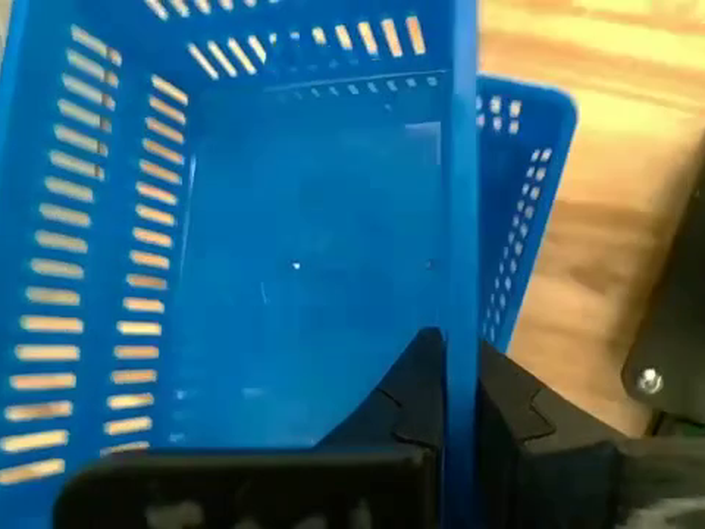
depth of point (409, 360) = 0.085m
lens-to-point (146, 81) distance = 0.181m
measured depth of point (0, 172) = 0.136m
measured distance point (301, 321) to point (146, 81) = 0.104m
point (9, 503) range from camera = 0.138m
